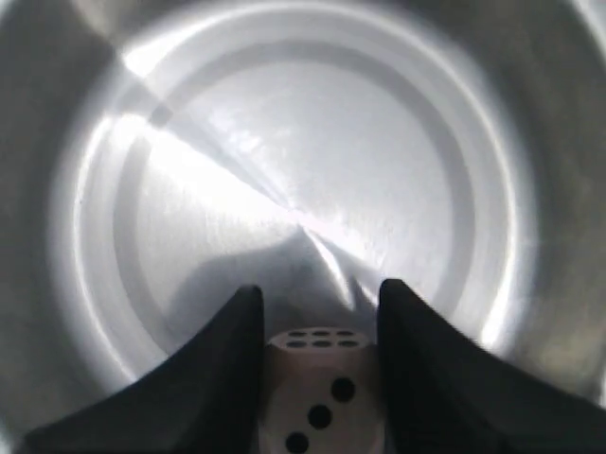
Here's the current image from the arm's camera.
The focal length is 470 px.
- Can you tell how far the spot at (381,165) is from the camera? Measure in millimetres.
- around 153 mm
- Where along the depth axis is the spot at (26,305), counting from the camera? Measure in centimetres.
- around 13.0 cm
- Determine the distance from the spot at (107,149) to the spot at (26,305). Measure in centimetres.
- around 5.1 cm
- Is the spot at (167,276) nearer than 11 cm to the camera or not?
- nope
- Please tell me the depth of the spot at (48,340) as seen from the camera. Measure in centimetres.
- around 13.4 cm
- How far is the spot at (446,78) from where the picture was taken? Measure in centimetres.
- around 15.0 cm
